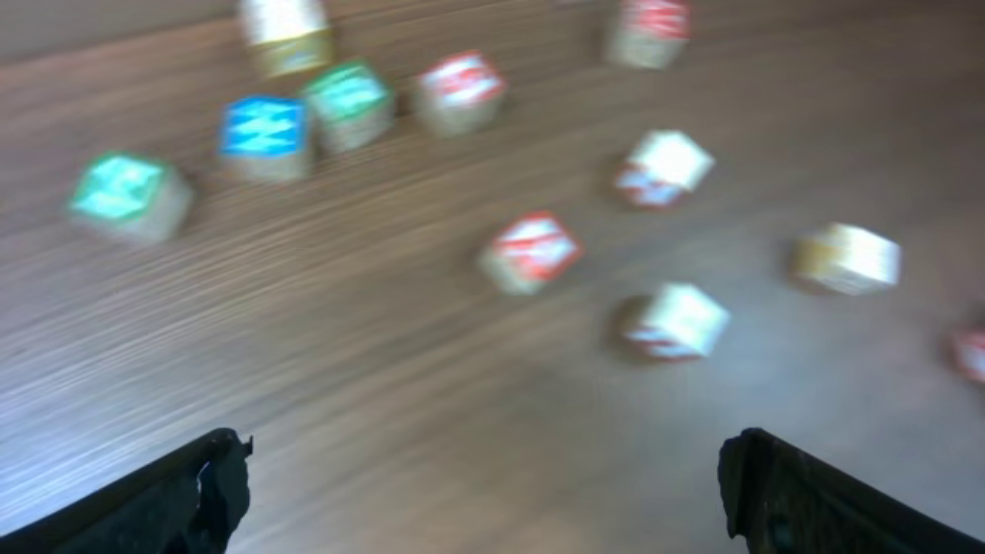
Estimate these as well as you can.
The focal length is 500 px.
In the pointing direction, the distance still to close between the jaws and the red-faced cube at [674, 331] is 14.9cm.
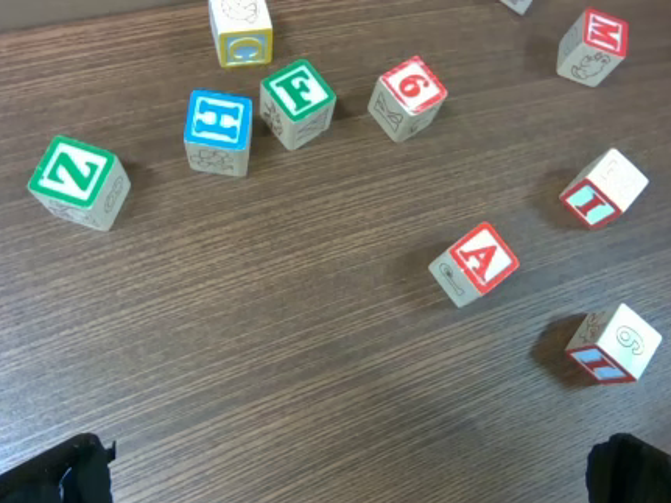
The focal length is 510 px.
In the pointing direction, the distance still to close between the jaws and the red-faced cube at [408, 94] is 21.8cm.
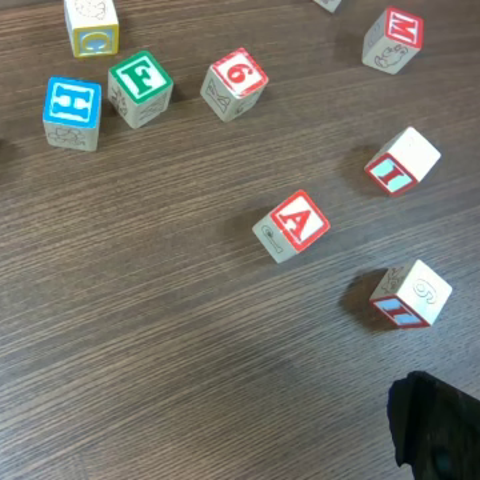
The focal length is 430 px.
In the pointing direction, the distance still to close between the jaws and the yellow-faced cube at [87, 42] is 23.2cm.
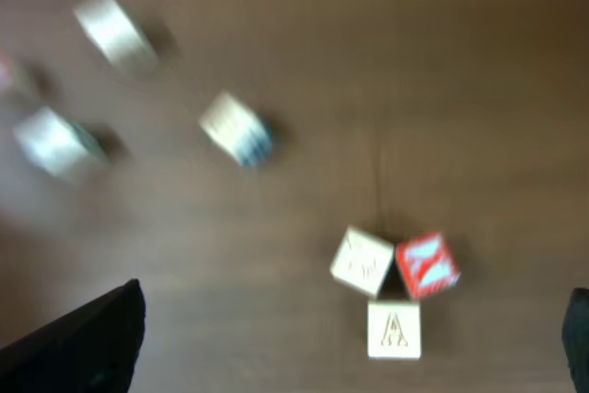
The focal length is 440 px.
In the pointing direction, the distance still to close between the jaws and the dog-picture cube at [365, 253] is 14.3cm.
